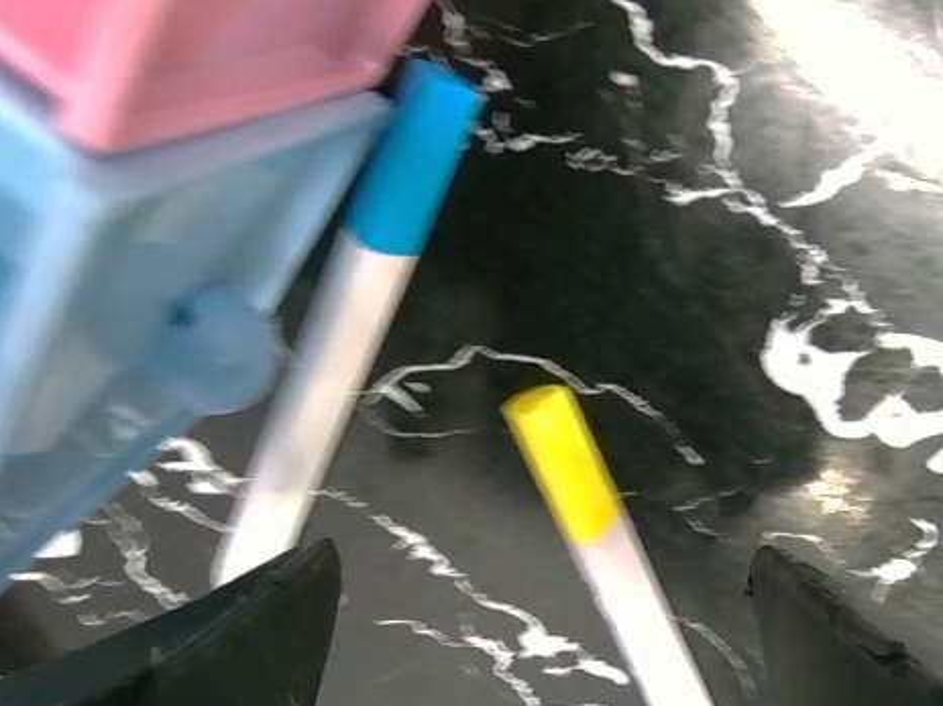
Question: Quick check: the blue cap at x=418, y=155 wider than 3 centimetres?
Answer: Nope.

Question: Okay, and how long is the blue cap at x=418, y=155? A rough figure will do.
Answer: 3 centimetres.

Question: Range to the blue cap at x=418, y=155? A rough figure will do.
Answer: 13 centimetres.

